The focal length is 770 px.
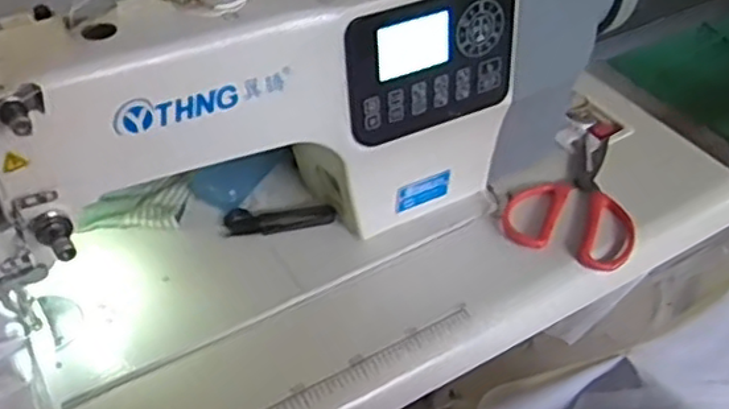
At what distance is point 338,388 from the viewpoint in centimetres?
58.5

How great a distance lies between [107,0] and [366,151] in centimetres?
21.3

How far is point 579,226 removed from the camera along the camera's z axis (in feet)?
2.305

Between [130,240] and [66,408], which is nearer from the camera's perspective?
[66,408]

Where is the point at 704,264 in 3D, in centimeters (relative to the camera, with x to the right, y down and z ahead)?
(78.7, 13.9, 175.2)

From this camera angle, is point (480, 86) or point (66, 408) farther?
point (480, 86)

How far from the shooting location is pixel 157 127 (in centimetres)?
52.4

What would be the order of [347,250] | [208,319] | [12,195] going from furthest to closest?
1. [347,250]
2. [208,319]
3. [12,195]

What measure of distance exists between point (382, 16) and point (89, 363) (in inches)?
13.51

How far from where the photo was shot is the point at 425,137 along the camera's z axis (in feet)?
2.157

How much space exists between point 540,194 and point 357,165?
8.21 inches

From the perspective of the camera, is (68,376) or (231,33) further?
(68,376)

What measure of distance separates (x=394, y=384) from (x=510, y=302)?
0.135 m

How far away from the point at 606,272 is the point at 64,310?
0.463m

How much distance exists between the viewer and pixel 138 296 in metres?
0.650

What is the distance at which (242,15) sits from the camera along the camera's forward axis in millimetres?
531

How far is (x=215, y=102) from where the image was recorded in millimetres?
534

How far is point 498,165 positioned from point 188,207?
0.981 ft

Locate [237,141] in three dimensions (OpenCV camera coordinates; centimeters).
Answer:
(-9.1, -4.4, 56.1)

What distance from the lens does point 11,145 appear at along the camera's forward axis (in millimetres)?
476

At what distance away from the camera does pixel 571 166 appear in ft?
2.573

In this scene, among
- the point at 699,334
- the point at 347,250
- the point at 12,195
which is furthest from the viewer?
the point at 699,334

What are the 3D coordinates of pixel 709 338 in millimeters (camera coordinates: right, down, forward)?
(402, 155, 873)
